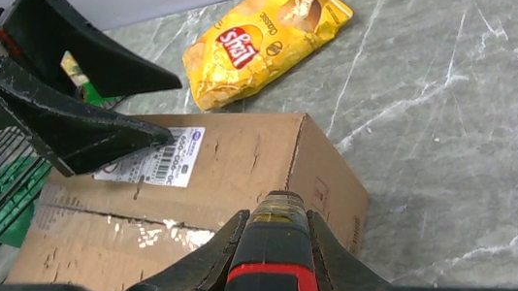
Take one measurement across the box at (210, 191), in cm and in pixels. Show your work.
Actual span ≈ 28.7 cm
Edges: (33, 221), (348, 168)
Span in the image = √((348 − 33)² + (221 − 168)²) = 319 px
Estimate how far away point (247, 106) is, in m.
0.540
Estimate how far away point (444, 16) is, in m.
0.456
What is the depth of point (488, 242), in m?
0.353
